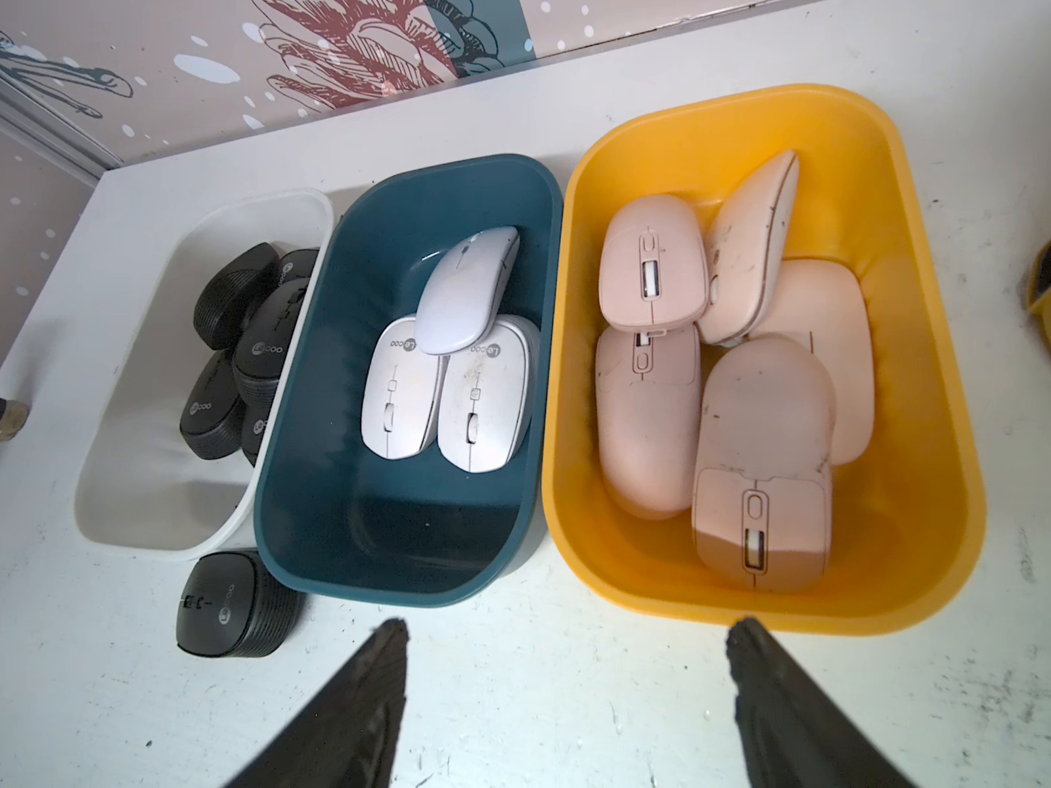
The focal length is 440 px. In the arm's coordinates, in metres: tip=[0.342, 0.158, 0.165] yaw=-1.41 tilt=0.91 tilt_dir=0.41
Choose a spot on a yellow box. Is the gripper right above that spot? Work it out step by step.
Yellow box: pixel (898, 546)
Spot straight below the gripper: (639, 621)
Gap right in the picture ≈ 0.106 m
Gap up in the picture ≈ 0.028 m
Picture right, in the arm's axes = (cos(yaw), sin(yaw)) = (cos(-1.41), sin(-1.41)) = (0.160, -0.987)
Picture up, in the arm's axes = (-sin(yaw), cos(yaw)) = (0.987, 0.160)
Move = gap right × picture right + gap up × picture up = 0.106 × (0.160, -0.987) + 0.028 × (0.987, 0.160) = (0.045, -0.100) m
Target = tip + move = (0.342, 0.158) + (0.045, -0.100) = (0.387, 0.058) m
Distance to move = √(0.045² + (-0.100)²) = 0.110 m
Lined up (within 0.02 m)? 0.110 ≥ 0.02, so no
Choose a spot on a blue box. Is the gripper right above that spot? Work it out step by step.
Blue box: pixel (378, 546)
Spot straight below the gripper: (639, 621)
Gap right in the picture ≈ -0.174 m
Gap up in the picture ≈ 0.034 m
Picture right, in the arm's axes = (cos(yaw), sin(yaw)) = (cos(-1.41), sin(-1.41)) = (0.160, -0.987)
Picture up, in the arm's axes = (-sin(yaw), cos(yaw)) = (0.987, 0.160)
Move = gap right × picture right + gap up × picture up = -0.174 × (0.160, -0.987) + 0.034 × (0.987, 0.160) = (0.006, 0.177) m
Target = tip + move = (0.342, 0.158) + (0.006, 0.177) = (0.348, 0.335) m
Distance to move = √(0.006² + 0.177²) = 0.177 m
Lined up (within 0.02 m)? 0.177 ≥ 0.02, so no
